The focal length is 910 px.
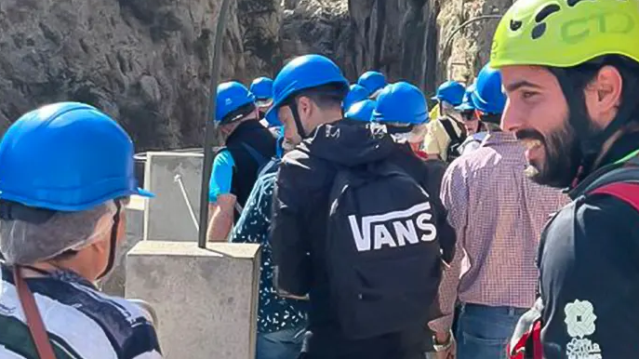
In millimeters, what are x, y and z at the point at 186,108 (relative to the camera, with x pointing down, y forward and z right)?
(-2375, 30530, -4432)

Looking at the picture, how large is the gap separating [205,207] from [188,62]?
27.0 metres

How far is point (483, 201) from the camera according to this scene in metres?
3.84

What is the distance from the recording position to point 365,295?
319 cm

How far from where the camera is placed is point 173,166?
333 inches

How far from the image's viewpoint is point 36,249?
168 cm

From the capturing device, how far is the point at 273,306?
3.90m

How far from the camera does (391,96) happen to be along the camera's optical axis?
557 centimetres

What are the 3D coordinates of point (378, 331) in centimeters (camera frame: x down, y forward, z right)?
(54, 322, 21)

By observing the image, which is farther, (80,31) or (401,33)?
(401,33)

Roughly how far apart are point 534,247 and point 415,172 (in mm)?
693

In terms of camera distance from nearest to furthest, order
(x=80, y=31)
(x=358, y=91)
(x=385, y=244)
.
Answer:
(x=385, y=244), (x=358, y=91), (x=80, y=31)

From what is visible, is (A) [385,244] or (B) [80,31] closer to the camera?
(A) [385,244]

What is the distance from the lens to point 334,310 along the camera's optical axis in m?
3.32

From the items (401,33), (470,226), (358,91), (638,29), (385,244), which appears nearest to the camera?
(638,29)

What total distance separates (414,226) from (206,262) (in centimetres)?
96

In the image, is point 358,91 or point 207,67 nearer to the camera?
point 358,91

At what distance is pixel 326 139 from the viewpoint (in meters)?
3.36

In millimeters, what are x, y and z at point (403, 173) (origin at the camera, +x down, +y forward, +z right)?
(-22, 3370, 312)

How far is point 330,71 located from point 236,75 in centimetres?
2908

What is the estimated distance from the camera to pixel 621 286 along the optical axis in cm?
141

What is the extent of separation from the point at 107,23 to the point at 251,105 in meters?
24.1

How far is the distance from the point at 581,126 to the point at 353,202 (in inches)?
62.7
